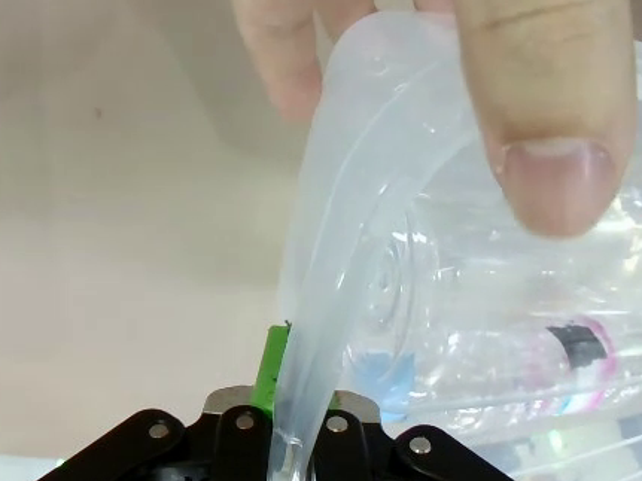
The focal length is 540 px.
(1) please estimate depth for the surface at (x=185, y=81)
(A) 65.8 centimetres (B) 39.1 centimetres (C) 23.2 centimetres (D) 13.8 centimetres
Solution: (C) 23.2 centimetres
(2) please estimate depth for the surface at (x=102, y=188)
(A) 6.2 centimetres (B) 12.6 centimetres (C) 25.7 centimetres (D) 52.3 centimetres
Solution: (C) 25.7 centimetres
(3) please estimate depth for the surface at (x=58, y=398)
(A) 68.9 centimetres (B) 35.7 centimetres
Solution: (B) 35.7 centimetres
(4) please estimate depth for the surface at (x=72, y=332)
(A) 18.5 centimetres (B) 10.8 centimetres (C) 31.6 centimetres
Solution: (C) 31.6 centimetres
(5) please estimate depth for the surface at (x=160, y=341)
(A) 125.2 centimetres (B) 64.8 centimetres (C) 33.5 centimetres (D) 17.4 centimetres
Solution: (C) 33.5 centimetres
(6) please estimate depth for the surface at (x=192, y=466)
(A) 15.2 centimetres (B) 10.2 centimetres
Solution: (B) 10.2 centimetres
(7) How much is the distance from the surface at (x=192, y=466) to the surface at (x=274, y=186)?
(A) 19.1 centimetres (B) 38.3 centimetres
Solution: (A) 19.1 centimetres
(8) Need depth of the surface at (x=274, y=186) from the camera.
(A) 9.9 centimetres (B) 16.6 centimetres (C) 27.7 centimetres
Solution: (C) 27.7 centimetres
